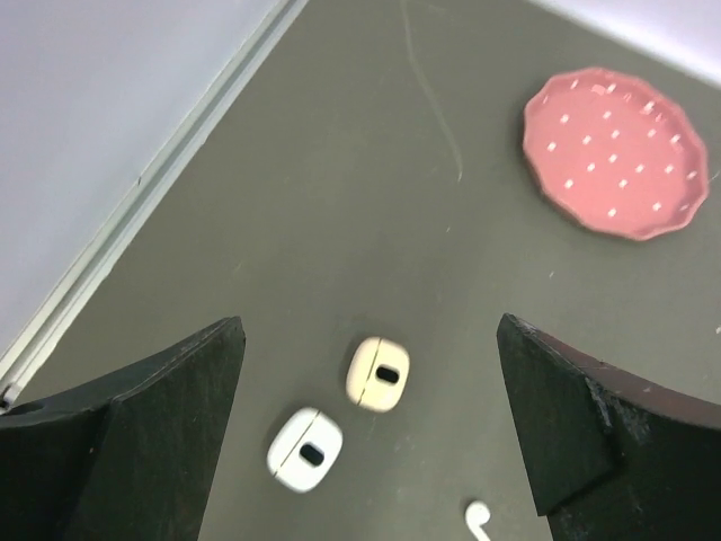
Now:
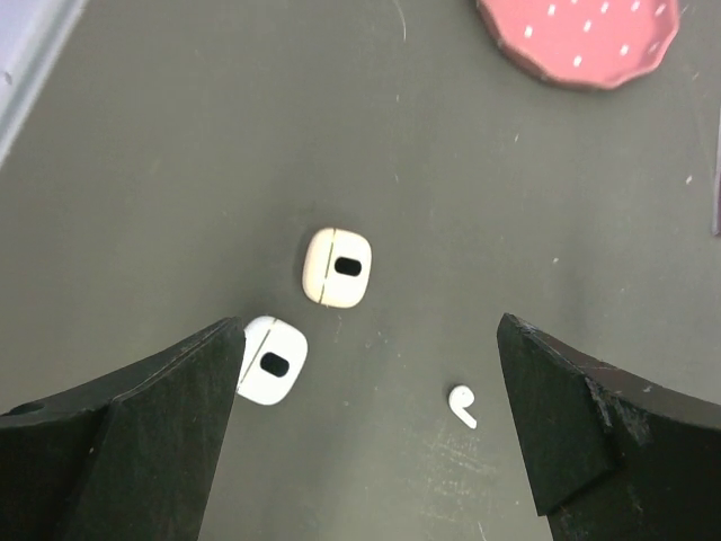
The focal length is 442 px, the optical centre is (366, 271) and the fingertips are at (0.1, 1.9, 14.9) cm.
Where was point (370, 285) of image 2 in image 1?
[404, 394]
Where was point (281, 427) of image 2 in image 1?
[309, 514]
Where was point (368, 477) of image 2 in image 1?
out of view
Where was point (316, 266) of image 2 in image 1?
[359, 370]
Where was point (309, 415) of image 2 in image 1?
[335, 507]
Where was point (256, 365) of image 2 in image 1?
[295, 453]
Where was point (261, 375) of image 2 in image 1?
[299, 464]
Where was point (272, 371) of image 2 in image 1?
[308, 460]
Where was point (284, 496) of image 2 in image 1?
out of view
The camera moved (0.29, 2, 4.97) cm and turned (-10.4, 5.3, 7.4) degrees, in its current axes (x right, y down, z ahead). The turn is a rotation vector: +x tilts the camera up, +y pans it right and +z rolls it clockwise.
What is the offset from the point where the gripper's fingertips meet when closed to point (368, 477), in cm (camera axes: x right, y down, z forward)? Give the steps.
Same point in image 1: out of view, so can't triangulate
Depth ≈ 30.1 cm
Right of the camera ≈ 0.2 cm
Down from the camera ≈ 14.2 cm
From the fingertips = (right, down, depth) - fingertips = (0.2, 14.2, 30.1) - (0.1, 1.9, 14.9) = (0.1, 12.3, 15.2) cm
Would the fingertips close on that exact spot? no
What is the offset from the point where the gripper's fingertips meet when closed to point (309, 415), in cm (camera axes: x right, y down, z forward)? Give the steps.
Same point in image 1: (335, 507)
Lens distortion: small, but the point shifts too little to triangulate reliably
Depth ≈ 30.1 cm
Right of the camera = (x - centre x) * depth / focal length = (309 - 366) * 30.1 / 442 = -3.9 cm
Down from the camera = (y - centre y) * depth / focal length = (415 - 271) * 30.1 / 442 = 9.8 cm
From the fingertips = (right, down, depth) - fingertips = (-3.9, 9.8, 30.1) - (0.1, 1.9, 14.9) = (-4.0, 7.9, 15.2) cm
Would the fingertips close on that exact spot? no
